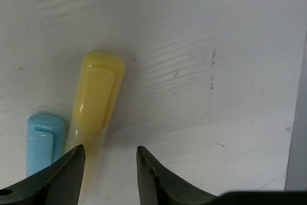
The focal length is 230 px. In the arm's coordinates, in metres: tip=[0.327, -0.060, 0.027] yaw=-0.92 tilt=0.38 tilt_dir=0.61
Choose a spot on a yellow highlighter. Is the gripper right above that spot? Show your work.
Yellow highlighter: at (97, 92)
Spot straight below the gripper: (110, 137)
Offset right in the picture ≈ -0.007 m
Offset up in the picture ≈ 0.038 m
Picture right, in the arm's axes = (cos(yaw), sin(yaw)) = (cos(-0.92), sin(-0.92)) = (0.606, -0.796)
Picture up, in the arm's axes = (-sin(yaw), cos(yaw)) = (0.796, 0.606)
Move = offset right × picture right + offset up × picture up = -0.007 × (0.606, -0.796) + 0.038 × (0.796, 0.606) = (0.026, 0.029) m
New position = tip + move = (0.327, -0.060) + (0.026, 0.029) = (0.353, -0.031) m
Distance to move = √(0.026² + 0.029²) = 0.039 m
Lined up (within 0.02 m)? 0.039 ≥ 0.02, so no
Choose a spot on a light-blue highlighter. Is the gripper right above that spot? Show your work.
Light-blue highlighter: at (44, 142)
Spot straight below the gripper: (110, 137)
Offset right in the picture ≈ -0.043 m
Offset up in the picture ≈ 0.004 m
Picture right, in the arm's axes = (cos(yaw), sin(yaw)) = (cos(-0.92), sin(-0.92)) = (0.606, -0.796)
Picture up, in the arm's axes = (-sin(yaw), cos(yaw)) = (0.796, 0.606)
Move = offset right × picture right + offset up × picture up = -0.043 × (0.606, -0.796) + 0.004 × (0.796, 0.606) = (-0.023, 0.037) m
New position = tip + move = (0.327, -0.060) + (-0.023, 0.037) = (0.304, -0.023) m
Distance to move = √((-0.023)² + 0.037²) = 0.044 m
Lined up (within 0.02 m)? 0.044 ≥ 0.02, so no
